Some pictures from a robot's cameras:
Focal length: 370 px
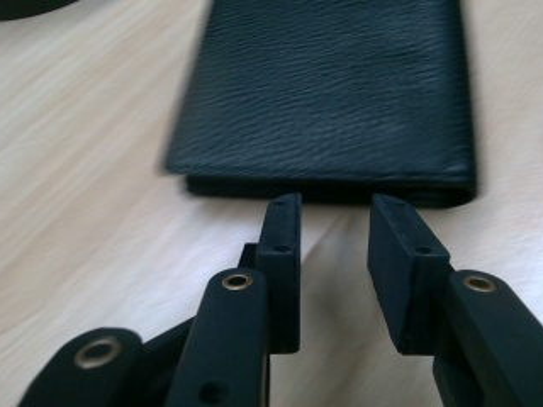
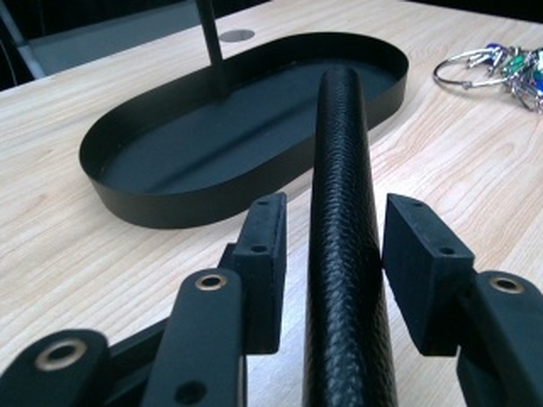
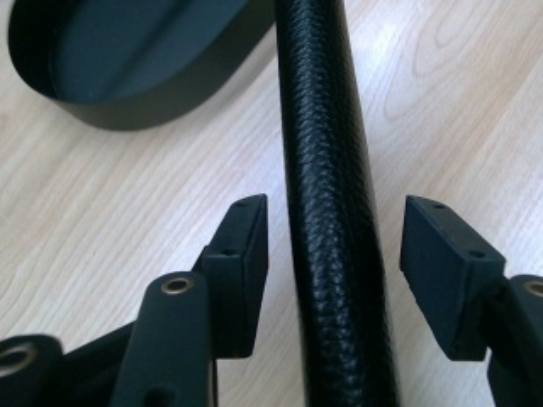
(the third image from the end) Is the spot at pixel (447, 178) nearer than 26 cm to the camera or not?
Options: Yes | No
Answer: Yes
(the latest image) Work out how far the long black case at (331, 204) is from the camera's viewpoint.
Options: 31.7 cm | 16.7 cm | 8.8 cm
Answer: 8.8 cm
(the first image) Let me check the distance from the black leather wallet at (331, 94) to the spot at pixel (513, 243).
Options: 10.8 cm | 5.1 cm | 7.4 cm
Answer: 7.4 cm
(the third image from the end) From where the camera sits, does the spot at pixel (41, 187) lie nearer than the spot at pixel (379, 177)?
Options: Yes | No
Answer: No
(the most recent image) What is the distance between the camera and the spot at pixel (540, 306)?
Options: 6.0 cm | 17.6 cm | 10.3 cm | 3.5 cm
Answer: 6.0 cm
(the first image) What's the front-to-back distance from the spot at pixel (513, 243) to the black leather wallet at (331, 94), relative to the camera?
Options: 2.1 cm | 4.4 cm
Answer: 2.1 cm
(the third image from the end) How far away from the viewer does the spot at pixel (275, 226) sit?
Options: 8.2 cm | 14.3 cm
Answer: 8.2 cm
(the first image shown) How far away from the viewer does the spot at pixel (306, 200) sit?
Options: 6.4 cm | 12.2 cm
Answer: 12.2 cm
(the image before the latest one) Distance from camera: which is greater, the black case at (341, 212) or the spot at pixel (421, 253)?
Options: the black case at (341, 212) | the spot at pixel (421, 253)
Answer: the black case at (341, 212)
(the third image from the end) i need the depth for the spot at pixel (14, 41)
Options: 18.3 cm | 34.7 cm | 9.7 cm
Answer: 18.3 cm
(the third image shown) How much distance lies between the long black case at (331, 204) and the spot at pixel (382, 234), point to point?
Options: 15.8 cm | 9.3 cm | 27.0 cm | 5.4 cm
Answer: 9.3 cm
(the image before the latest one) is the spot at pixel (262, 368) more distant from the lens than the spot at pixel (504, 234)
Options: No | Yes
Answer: No
